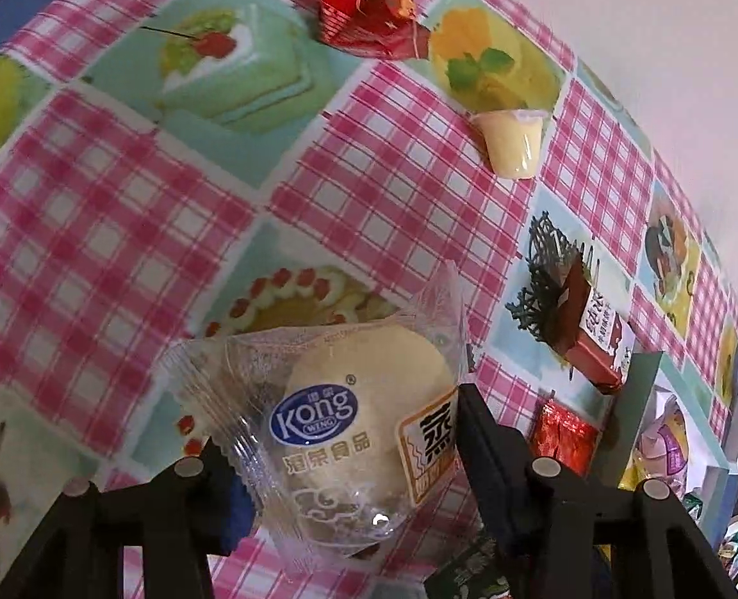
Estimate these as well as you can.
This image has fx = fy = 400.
nearer of the shiny red sachet at column 563, row 431 and the red foil pouch at column 364, row 9 - The red foil pouch
nearer of the checked tabletop at column 64, row 247 and the white tray at column 637, row 416 - The checked tabletop
nearer of the spot at column 328, row 585 and the small yellow jelly cup at column 514, row 141 - The spot at column 328, row 585
nearer of the dark red biscuit pack at column 594, row 340 and the spot at column 178, row 342 - The spot at column 178, row 342
nearer of the spot at column 407, row 107 and the spot at column 147, row 343 - The spot at column 147, row 343
distance from the spot at column 147, row 343 to the small yellow jelly cup at column 514, row 141 - 7.8 inches
camera depth of the spot at column 287, row 587 - 5.3 inches
lens-to-spot at column 401, row 493 distance - 3.7 inches
